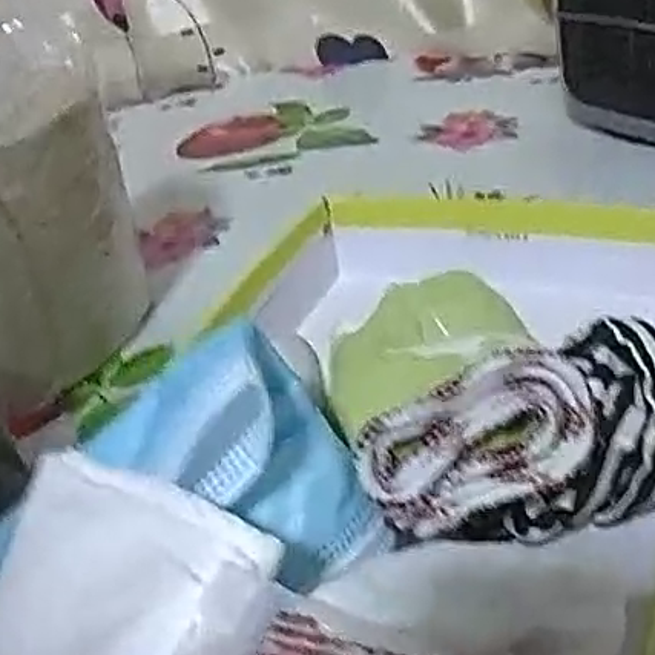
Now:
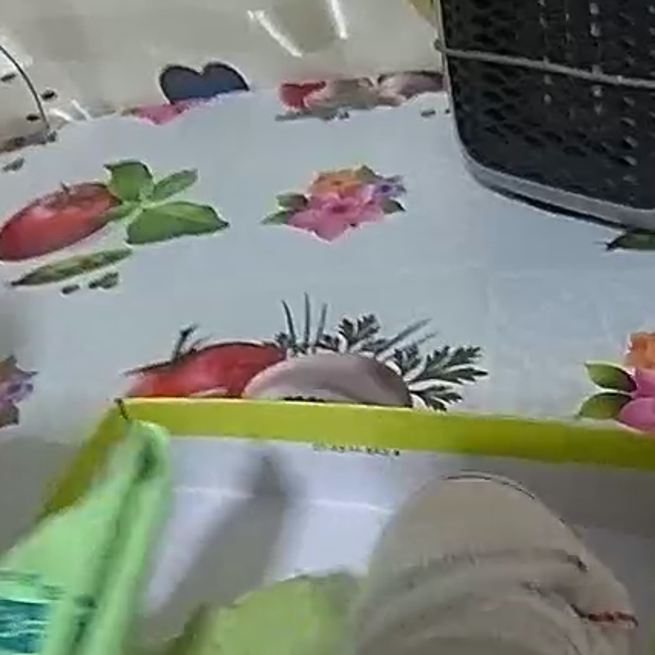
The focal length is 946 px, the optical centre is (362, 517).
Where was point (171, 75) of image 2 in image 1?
[325, 42]
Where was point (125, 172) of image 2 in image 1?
[288, 108]
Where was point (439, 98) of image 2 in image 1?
[544, 71]
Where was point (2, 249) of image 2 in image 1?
[187, 151]
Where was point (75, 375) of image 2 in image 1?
[263, 221]
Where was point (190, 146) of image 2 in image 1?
[341, 94]
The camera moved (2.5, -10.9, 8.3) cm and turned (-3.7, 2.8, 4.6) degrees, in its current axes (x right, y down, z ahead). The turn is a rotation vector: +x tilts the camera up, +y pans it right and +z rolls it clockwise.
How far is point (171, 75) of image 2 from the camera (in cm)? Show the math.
Same point in image 1: (325, 42)
Lens distortion: too large to triangulate
Estimated depth ≈ 46.5 cm
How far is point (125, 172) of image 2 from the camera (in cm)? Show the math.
Same point in image 1: (288, 108)
Lens distortion: too large to triangulate
Estimated depth ≈ 43.9 cm
